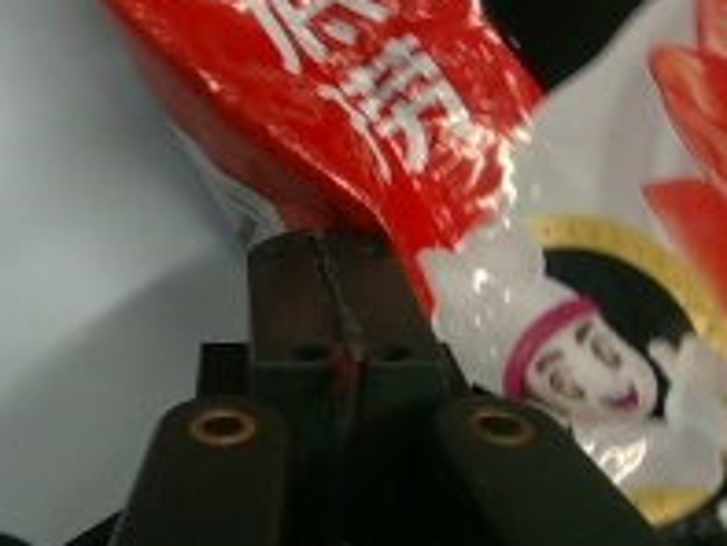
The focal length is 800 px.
Between the surface at column 193, row 481 and the surface at column 49, row 308, how much farther out is the latter in mm? A rough figure will do. -> around 55 mm
Between the surface at column 274, row 474 and the surface at column 658, row 35, how much farther out is the latter in mm? A rough figure will do. -> around 43 mm
Is the surface at column 278, row 359 further away from the camera than the surface at column 404, row 71? -> no
Report the point-to-point distance between the surface at column 193, row 481 and the surface at column 274, row 474. (in mm) A rough figure will do. -> around 7 mm
What's the z-distance of the surface at column 393, row 293 from the camera in mm? A rough figure will do. -> around 86 mm
